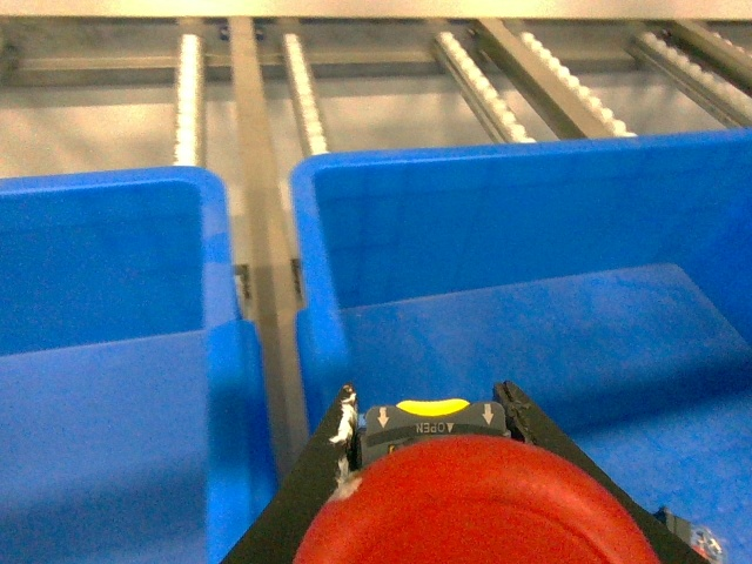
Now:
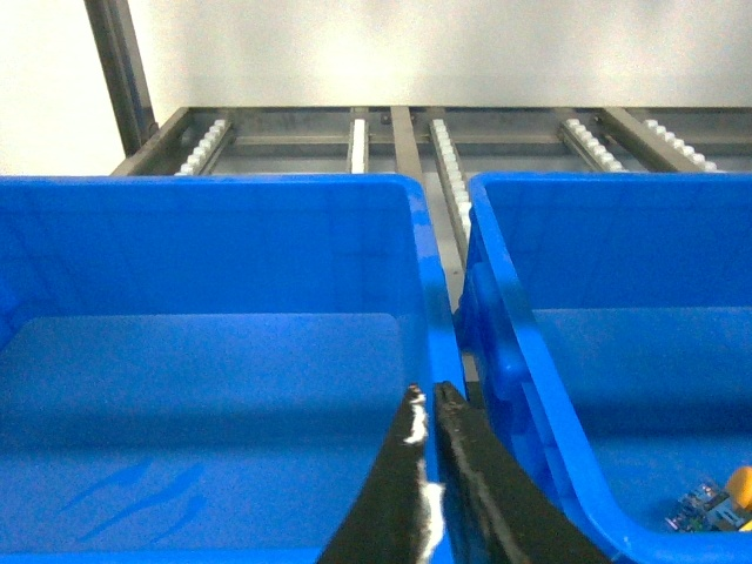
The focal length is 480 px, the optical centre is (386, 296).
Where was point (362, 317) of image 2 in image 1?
[187, 338]
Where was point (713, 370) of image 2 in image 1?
[588, 353]
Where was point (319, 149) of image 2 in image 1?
[140, 76]
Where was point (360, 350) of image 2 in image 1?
[185, 386]
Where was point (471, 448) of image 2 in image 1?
on the gripper
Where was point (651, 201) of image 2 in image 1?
[523, 177]
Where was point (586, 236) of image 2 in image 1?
[451, 221]
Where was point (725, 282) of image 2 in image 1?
[601, 250]
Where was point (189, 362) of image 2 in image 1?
out of view
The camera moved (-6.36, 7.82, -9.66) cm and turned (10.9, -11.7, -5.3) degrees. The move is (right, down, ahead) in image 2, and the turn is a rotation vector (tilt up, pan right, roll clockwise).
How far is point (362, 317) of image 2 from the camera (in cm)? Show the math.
Match in image 1: (187, 338)
Lens distortion: small
With the camera's turn undone = (187, 338) rotated by (-10.9, 11.7, 5.3) degrees = (283, 413)
Parallax in y = 413 - 317 = 96 px
Pixels from centre = 413 - 296 = 117 px
Depth = (focal length × move down - pixels from centre × move ahead) / parallax = (480 × 7.82 - 117 × (-9.66)) / 96 = (3753.6 - (-1130.22)) / 96 = 4883.82 / 96 = 50.9 cm
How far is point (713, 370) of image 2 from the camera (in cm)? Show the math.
Match in image 1: (588, 353)
Lens distortion: small
With the camera's turn undone = (588, 353) rotated by (-10.9, 11.7, 5.3) degrees = (718, 489)
Parallax in y = 489 - 370 = 119 px
Pixels from centre = 489 - 296 = 193 px
Depth = (focal length × move down - pixels from centre × move ahead) / parallax = (480 × 7.82 - 193 × (-9.66)) / 119 = (3753.6 - (-1864.38)) / 119 = 5617.98 / 119 = 47.2 cm
